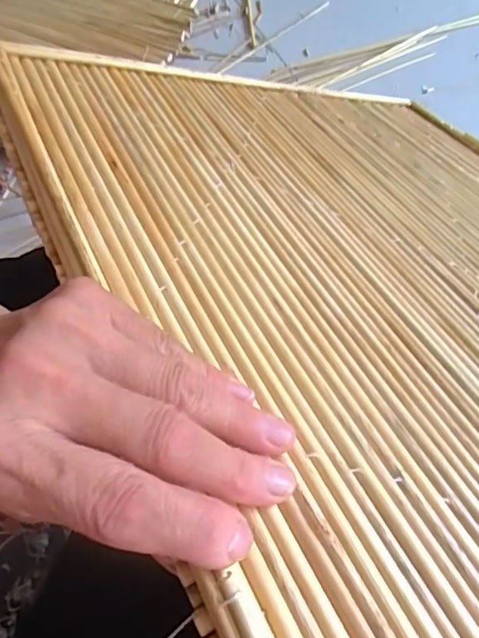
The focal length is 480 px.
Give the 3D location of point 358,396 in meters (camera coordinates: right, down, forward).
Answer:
(0.058, 0.037, 0.229)

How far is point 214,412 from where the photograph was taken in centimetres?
18.4

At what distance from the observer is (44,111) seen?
11.61 inches

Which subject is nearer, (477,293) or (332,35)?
(477,293)

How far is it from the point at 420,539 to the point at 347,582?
0.120 ft

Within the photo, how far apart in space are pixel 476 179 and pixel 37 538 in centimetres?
43.9

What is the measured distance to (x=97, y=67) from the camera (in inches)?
13.74

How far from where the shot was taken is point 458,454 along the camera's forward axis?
0.718 feet

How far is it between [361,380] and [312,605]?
0.10 meters

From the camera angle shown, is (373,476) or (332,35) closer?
(373,476)

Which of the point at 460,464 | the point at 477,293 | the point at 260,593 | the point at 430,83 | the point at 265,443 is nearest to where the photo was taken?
the point at 260,593

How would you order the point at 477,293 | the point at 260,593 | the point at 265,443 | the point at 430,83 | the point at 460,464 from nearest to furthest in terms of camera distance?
the point at 260,593 → the point at 265,443 → the point at 460,464 → the point at 477,293 → the point at 430,83

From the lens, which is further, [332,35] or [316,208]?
[332,35]

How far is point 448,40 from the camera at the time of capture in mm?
832

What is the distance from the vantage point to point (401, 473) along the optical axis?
206 millimetres

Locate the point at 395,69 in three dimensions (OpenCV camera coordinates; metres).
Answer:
(0.293, -0.469, 0.832)

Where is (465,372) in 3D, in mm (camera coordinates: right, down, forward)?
(124, 29, 252)

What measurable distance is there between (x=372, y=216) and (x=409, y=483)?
0.20m

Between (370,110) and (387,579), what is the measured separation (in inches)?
17.67

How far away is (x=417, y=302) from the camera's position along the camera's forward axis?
0.28 m

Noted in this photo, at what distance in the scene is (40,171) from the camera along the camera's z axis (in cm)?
24.9

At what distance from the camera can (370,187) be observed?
361mm
